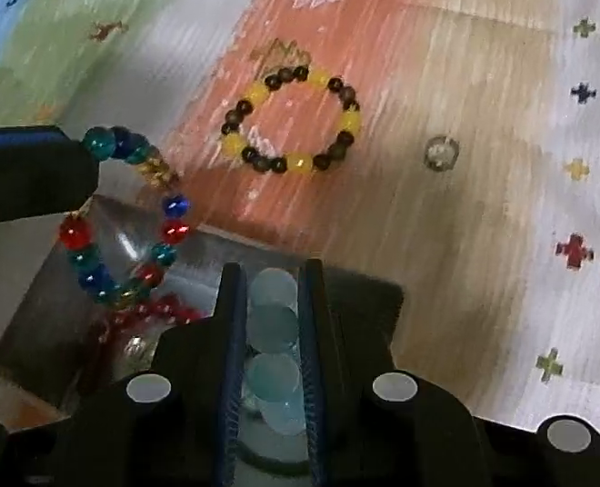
Estimate how far the surface at (319, 44) lies from the surface at (148, 405) in the physical scene. Measure in cm. Number only. 30.9
So how far away from us is the surface at (545, 203) in this picture? Measure in cm. Number only. 27.4
Give the depth of the surface at (228, 112) relative to the camera. Measure in cm. Number only. 32.6
